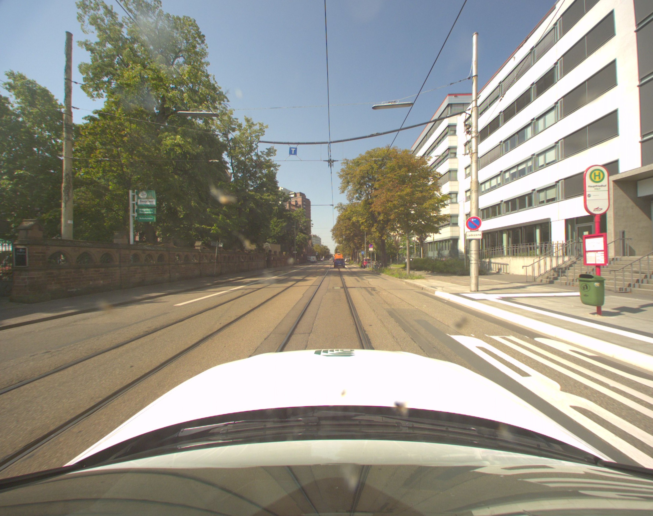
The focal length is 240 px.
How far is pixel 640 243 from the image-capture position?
12.9m

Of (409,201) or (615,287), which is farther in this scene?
(409,201)

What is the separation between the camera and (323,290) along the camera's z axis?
11975 millimetres

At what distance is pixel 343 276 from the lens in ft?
69.7

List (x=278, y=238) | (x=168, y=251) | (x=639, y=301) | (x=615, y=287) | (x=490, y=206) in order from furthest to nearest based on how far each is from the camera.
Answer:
(x=278, y=238) > (x=490, y=206) > (x=168, y=251) > (x=615, y=287) > (x=639, y=301)

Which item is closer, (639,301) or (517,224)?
(639,301)

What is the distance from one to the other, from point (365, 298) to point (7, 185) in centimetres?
3610

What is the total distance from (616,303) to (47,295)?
18.6 m

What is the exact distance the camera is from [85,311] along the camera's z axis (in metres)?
7.79

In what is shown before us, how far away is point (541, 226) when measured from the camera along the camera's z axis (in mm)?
20702

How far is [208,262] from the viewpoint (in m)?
20.4

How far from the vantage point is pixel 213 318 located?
256 inches

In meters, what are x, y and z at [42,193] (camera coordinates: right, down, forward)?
(-29.58, -6.35, 25.08)

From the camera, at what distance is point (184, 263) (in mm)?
17011

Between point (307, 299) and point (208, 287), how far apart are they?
351 inches

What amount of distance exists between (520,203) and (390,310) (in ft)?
86.3

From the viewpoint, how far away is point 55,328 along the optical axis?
19.0ft

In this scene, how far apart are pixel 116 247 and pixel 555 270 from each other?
73.8 ft

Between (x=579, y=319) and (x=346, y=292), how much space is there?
7.42 meters

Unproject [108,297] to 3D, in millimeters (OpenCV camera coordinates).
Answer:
(-9272, 1671, 10166)

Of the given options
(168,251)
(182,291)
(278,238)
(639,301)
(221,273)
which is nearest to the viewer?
(639,301)

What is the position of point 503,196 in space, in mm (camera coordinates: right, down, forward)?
(17874, -6149, 25264)

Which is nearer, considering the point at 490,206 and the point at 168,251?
the point at 168,251
